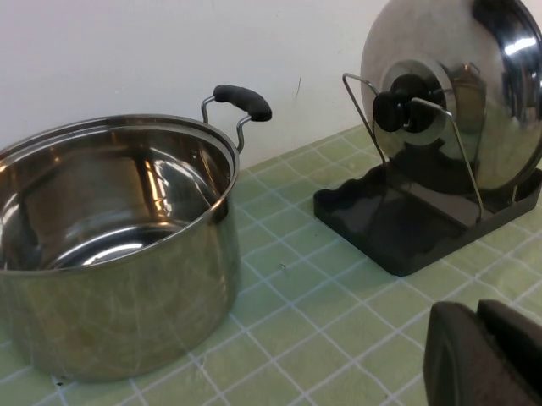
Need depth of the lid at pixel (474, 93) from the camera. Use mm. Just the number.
445
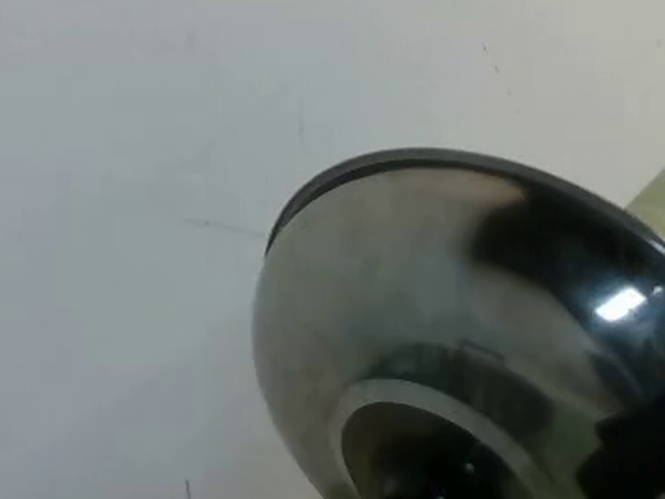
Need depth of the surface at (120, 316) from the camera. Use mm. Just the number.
544
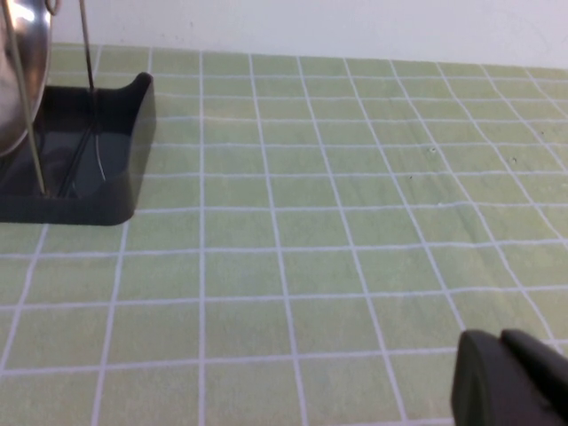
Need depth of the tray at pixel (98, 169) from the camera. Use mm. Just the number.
385
